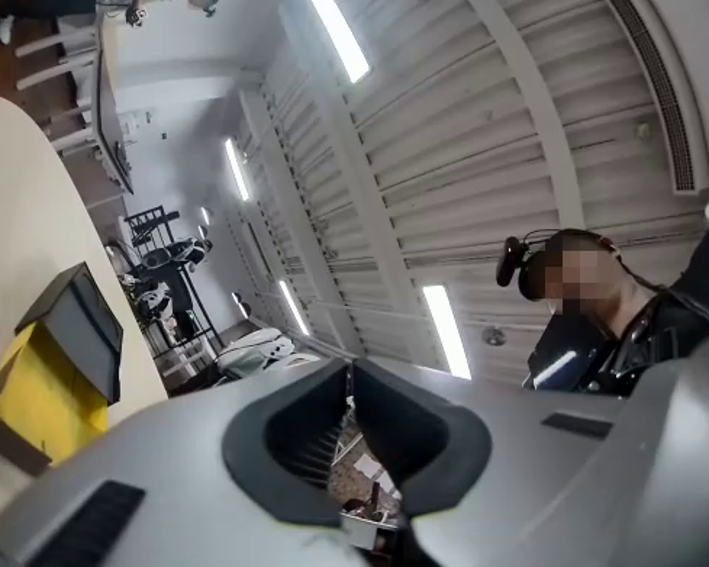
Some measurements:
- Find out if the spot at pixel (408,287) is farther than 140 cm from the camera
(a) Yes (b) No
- a
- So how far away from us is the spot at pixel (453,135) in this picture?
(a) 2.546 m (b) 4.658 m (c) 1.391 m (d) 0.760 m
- c
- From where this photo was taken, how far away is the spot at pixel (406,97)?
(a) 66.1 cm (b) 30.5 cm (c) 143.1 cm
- c
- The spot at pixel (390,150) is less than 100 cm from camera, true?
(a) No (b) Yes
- a
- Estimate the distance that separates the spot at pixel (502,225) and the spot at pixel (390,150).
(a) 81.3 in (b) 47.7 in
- b
